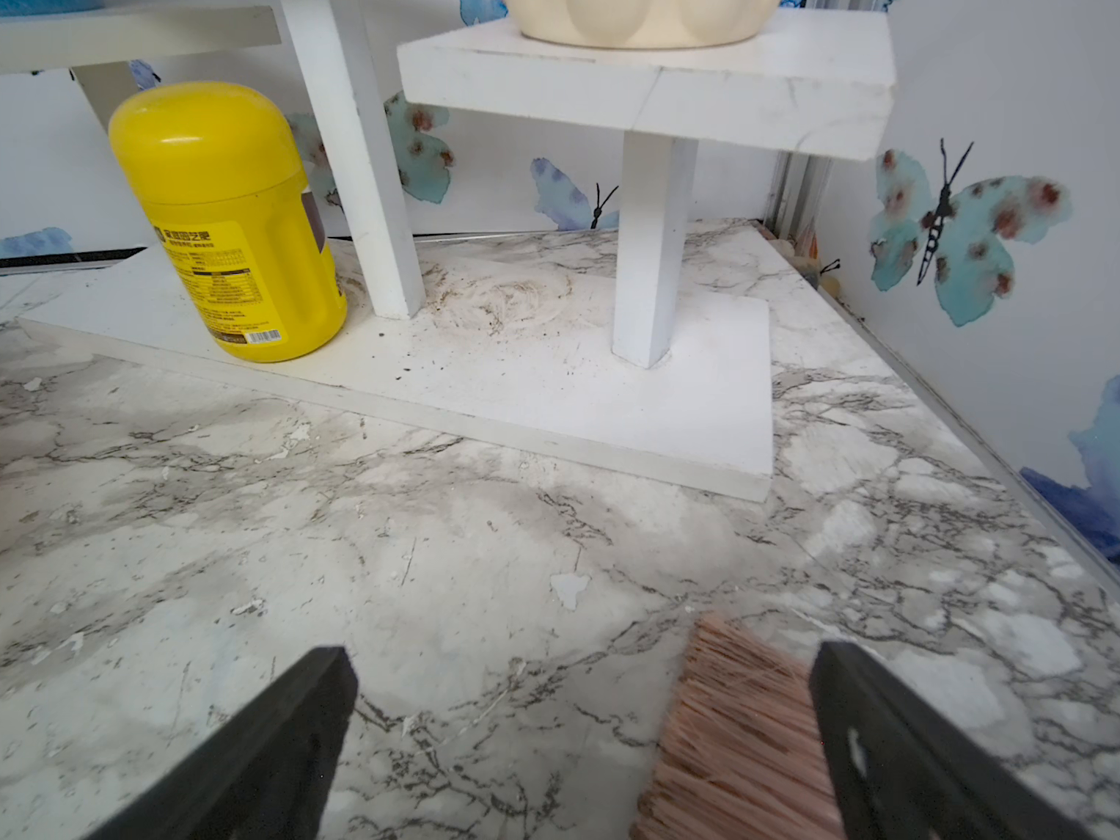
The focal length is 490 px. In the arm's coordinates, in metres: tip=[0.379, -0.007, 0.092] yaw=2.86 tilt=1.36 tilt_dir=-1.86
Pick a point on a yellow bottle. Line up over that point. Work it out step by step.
Yellow bottle: pixel (235, 218)
Spot straight below the gripper: (567, 811)
Offset right in the image ≈ -0.154 m
Offset up in the image ≈ 0.180 m
Image right, in the arm's axes = (cos(yaw), sin(yaw)) = (cos(2.86), sin(2.86)) = (-0.961, 0.278)
Image up, in the arm's axes = (-sin(yaw), cos(yaw)) = (-0.278, -0.961)
Move = offset right × image right + offset up × image up = -0.154 × (-0.961, 0.278) + 0.180 × (-0.278, -0.961) = (0.098, -0.216) m
Target = tip + move = (0.379, -0.007) + (0.098, -0.216) = (0.477, -0.223) m
Length of the move = √(0.098² + (-0.216)²) = 0.237 m
Already lined up (within 0.02 m)? 0.237 ≥ 0.02, so no
